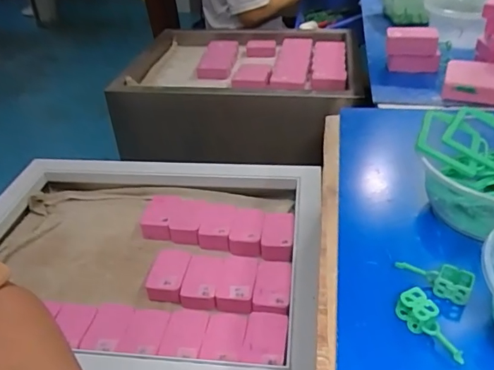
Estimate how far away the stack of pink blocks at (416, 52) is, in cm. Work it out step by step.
Opposite edges: (385, 50), (438, 50)
Physical size ≈ 7.9 cm
Size in pixels = 438 - 385 = 53 px
Focal length ≈ 450 px
Distance from the camera = focal length * physical size / size in pixels = 450 * 7.9 / 53 = 67.1 cm
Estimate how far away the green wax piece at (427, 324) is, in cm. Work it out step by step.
Opposite edges: (401, 292), (464, 363)
Physical size ≈ 6.2 cm
Size in pixels = sqrt((464 - 401)^2 + (363 - 292)^2) = 95 px
Distance from the camera = focal length * physical size / size in pixels = 450 * 6.2 / 95 = 29.4 cm
